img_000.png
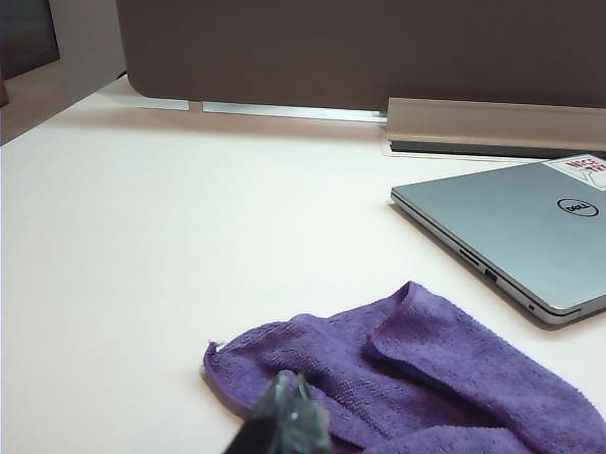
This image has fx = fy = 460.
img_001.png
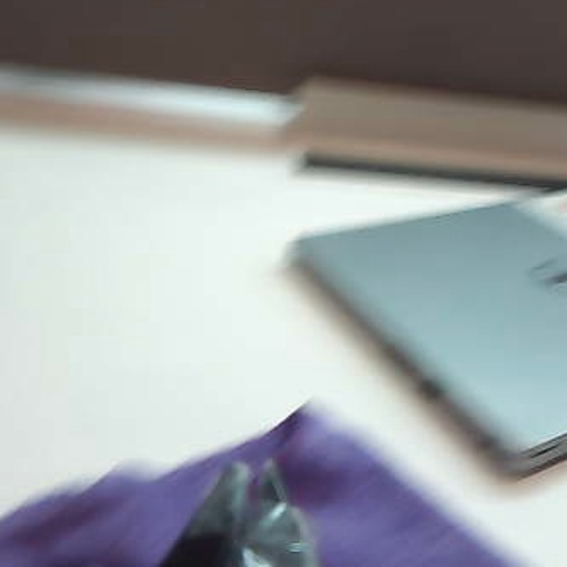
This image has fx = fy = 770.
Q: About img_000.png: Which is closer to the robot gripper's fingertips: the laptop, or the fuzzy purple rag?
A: the fuzzy purple rag
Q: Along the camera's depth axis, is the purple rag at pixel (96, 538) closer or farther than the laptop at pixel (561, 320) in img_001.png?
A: closer
